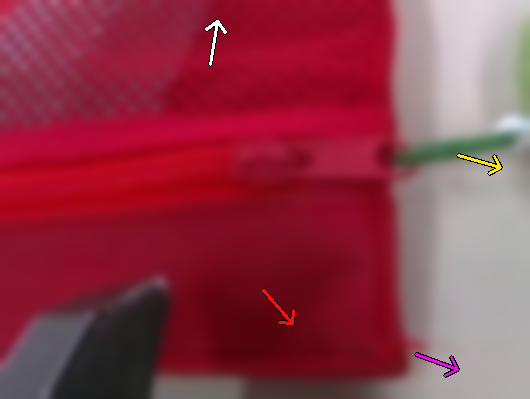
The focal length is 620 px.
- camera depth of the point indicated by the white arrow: 14.4 cm
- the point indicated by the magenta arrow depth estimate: 9.6 cm
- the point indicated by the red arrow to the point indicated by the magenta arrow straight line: 2.8 cm
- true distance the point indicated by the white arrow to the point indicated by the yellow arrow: 7.1 cm
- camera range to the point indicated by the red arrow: 10.2 cm
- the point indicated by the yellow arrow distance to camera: 11.3 cm
